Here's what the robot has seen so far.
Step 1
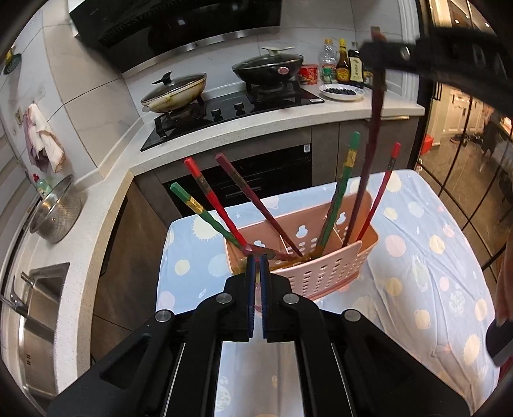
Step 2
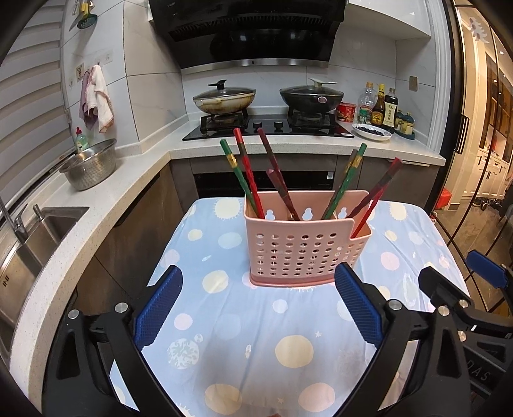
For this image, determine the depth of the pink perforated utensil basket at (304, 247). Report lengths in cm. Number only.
25.1
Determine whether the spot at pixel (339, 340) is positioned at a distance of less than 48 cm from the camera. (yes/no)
yes
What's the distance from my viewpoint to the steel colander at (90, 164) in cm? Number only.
48.4
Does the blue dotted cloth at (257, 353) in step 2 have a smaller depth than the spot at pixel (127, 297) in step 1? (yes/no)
yes
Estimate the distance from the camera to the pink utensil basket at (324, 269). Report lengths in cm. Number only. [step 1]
20.1
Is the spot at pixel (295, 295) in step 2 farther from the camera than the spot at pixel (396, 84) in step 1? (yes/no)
no
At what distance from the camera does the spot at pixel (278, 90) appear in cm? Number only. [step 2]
106.4
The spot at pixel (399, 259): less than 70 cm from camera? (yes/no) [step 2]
yes
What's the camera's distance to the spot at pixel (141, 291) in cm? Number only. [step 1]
51.6
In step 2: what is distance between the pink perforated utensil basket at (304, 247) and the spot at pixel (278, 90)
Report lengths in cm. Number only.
112.4
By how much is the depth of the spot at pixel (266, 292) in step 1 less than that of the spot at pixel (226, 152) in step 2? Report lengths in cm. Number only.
15.4
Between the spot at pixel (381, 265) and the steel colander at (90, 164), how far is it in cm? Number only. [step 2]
87.4
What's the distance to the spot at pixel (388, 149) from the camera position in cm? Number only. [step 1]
76.0
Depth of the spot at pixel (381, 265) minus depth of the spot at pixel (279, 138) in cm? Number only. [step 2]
-41.0
